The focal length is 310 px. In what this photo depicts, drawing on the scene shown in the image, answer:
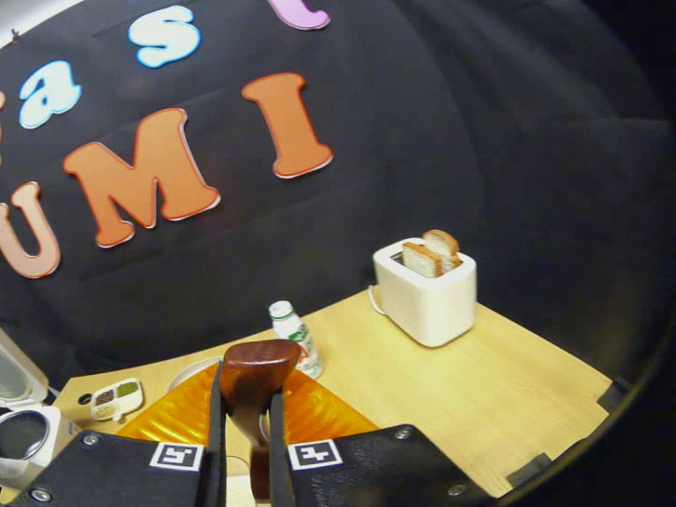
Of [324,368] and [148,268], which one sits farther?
[148,268]

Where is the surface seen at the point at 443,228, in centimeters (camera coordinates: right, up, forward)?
(35.3, 8.4, 94.5)

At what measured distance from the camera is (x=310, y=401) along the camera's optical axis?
10.7 centimetres

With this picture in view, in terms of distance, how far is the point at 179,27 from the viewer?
48.4 centimetres

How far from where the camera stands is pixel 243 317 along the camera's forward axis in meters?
0.810

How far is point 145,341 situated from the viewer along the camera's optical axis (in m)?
0.728

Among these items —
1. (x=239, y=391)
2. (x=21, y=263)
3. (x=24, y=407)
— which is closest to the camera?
(x=239, y=391)

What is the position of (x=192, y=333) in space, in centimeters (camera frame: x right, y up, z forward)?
(-40.7, -27.7, 77.3)

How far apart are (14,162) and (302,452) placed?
3.091 ft

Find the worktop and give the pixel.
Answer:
[482, 393]

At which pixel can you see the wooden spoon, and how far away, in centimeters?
(254, 383), 10.2 centimeters

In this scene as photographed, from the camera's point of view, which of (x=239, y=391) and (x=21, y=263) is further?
(x=21, y=263)

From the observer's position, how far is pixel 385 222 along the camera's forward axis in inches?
34.42

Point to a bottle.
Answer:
(296,337)

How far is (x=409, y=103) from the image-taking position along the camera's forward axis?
0.789m

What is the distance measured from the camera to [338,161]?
2.510 ft

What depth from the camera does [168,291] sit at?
705mm

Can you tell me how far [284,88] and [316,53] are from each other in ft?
0.563

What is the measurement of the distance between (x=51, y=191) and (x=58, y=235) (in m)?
0.143

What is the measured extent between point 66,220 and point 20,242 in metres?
0.192
